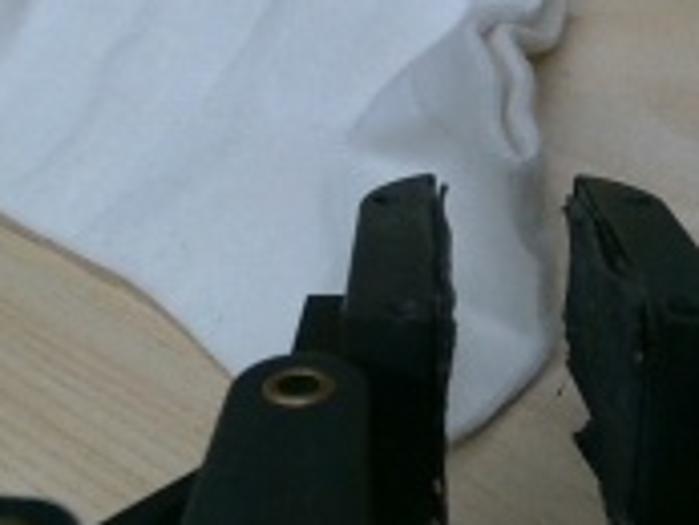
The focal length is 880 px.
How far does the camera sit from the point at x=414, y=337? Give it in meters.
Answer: approximately 0.071 m
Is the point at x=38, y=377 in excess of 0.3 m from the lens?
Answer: no
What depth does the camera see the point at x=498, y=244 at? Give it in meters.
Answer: approximately 0.122 m
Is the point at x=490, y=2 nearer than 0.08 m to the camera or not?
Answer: no
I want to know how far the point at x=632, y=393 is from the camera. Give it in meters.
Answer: approximately 0.073 m
